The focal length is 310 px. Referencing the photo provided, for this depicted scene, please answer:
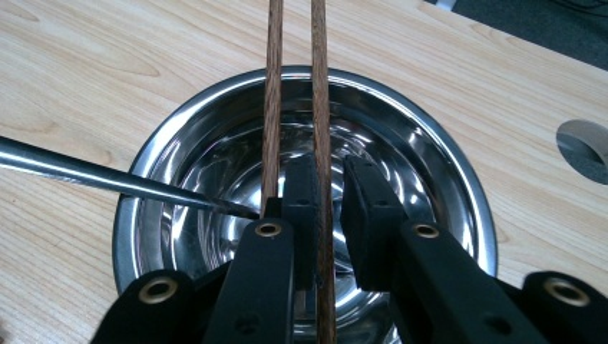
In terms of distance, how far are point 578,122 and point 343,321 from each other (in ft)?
0.713

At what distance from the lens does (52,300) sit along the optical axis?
13.9 cm

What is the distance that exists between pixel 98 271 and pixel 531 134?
265 millimetres

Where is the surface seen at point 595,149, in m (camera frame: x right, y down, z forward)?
(0.207, -0.016, 0.220)

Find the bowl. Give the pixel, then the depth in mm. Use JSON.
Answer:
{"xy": [430, 135], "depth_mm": 134}

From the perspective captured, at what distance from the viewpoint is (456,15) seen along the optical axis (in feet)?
0.838

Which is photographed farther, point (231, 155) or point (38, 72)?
point (38, 72)

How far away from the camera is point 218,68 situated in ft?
0.684

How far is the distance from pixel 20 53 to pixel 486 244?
28.3 cm

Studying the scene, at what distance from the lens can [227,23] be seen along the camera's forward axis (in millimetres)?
228

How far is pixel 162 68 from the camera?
0.671ft

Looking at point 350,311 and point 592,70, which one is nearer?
point 350,311

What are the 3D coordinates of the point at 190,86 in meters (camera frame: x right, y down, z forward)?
(-0.073, -0.055, 0.199)

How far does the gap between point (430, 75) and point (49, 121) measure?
0.246 m

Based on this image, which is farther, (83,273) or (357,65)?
(357,65)

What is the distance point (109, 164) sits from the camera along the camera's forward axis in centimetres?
17.1

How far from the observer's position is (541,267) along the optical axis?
0.165 metres

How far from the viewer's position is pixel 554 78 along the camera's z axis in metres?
0.231
